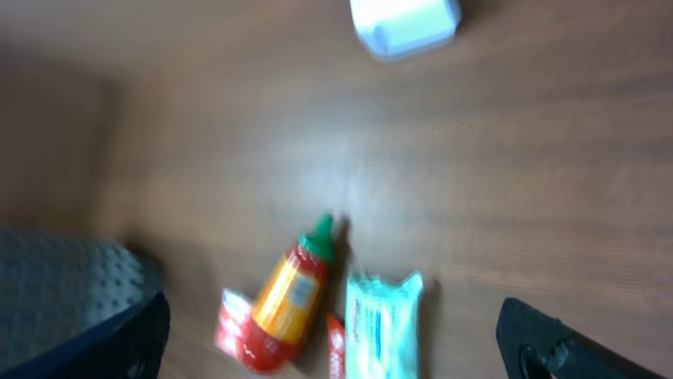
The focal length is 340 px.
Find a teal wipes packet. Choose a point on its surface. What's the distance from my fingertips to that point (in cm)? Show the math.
Where the fingertips would meet: pixel (332, 313), depth ≈ 9.5 cm
Teal wipes packet: pixel (382, 303), depth ≈ 30.8 cm
Forward = object depth - fingertip depth = 30.8 - 9.5 = 21.3 cm
Right of the fingertips ≈ 4.4 cm
Down from the fingertips ≈ 6.9 cm
Straight-line distance = √(forward² + right² + down²) = √(21.3² + 4.4² + 6.9²) = 22.8 cm
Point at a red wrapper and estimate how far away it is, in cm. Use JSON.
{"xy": [334, 326], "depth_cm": 36.0}
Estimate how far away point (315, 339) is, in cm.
38.1
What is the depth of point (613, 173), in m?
0.246
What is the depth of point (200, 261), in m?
0.536
